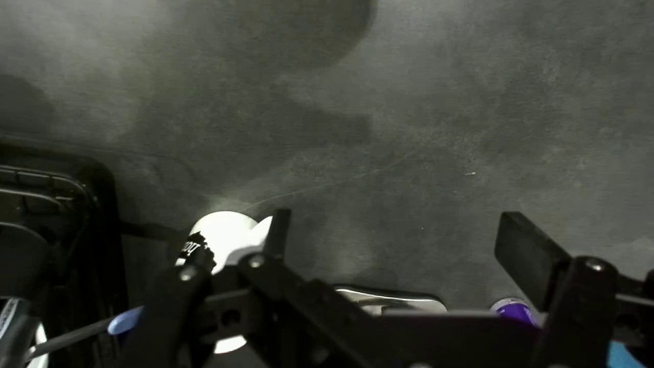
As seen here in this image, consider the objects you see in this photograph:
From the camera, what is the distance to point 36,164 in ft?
1.08

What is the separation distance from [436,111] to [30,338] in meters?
0.36

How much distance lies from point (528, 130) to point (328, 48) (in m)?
0.20

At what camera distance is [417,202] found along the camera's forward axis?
385 mm

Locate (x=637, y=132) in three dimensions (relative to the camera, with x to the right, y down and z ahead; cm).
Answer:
(29.0, -4.9, 35.0)

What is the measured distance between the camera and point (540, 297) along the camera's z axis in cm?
12.9

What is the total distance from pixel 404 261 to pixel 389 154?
139mm

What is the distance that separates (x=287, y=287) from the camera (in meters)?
0.10

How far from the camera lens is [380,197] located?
38.2 centimetres

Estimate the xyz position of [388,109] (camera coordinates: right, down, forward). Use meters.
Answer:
(0.054, -0.067, 0.335)

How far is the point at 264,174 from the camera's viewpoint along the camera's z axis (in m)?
0.37

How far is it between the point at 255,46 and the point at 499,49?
202mm

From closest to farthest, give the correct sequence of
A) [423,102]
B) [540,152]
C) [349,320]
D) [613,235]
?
[349,320] < [423,102] < [540,152] < [613,235]

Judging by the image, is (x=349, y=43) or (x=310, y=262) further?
(x=310, y=262)

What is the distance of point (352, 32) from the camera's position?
304 mm

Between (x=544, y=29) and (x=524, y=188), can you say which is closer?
(x=544, y=29)

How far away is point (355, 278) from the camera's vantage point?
0.44 metres

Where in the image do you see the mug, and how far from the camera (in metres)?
[225,232], 0.352 metres
